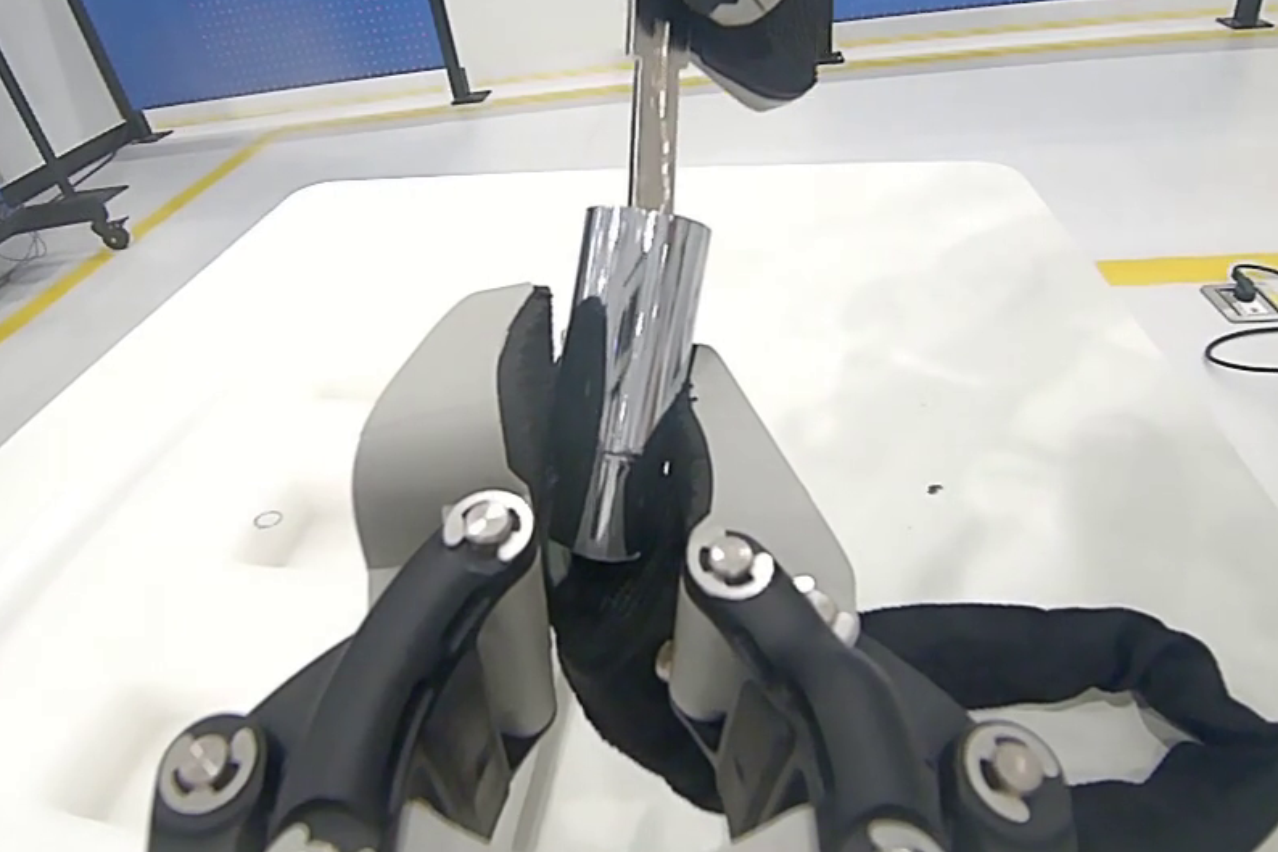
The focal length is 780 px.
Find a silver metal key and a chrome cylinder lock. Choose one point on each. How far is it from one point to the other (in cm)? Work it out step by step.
Silver metal key: pixel (655, 110), depth ≈ 11.9 cm
Chrome cylinder lock: pixel (630, 353), depth ≈ 11.3 cm
Difference across the image ≈ 3.8 cm
Depth difference = 11.9 - 11.3 = 0.6 cm
Straight-line distance = √(difference across the image² + depth difference²) = √(3.8² + 0.6²) = 3.8 cm
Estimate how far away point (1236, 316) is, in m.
1.32
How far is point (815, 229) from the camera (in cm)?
52.2
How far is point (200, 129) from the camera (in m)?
3.39
